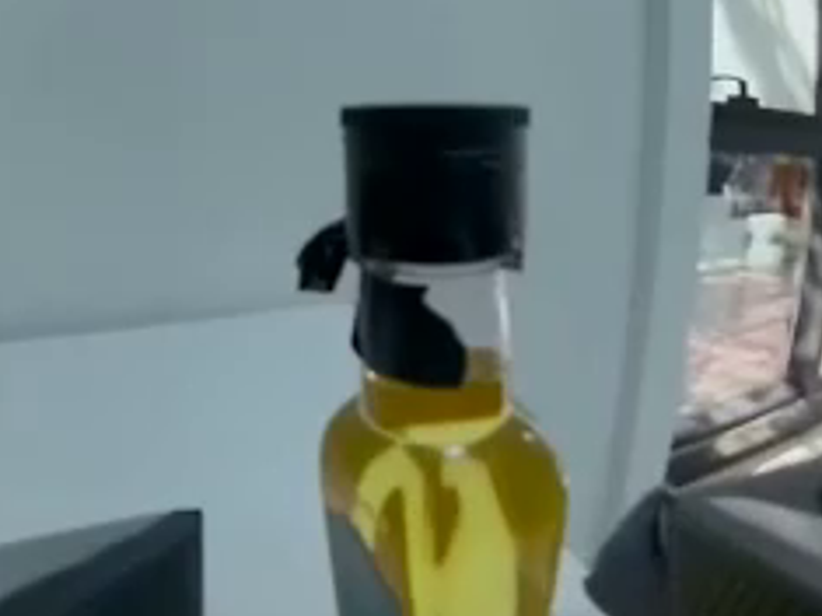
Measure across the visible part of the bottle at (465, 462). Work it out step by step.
True span ≈ 4.4 cm
Edges: (324, 477), (550, 454)
Span in the image = √((550 − 324)² + (477 − 454)²) = 227 px
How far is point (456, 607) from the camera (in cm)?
8.9
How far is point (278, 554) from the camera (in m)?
0.235
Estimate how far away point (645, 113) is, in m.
0.661
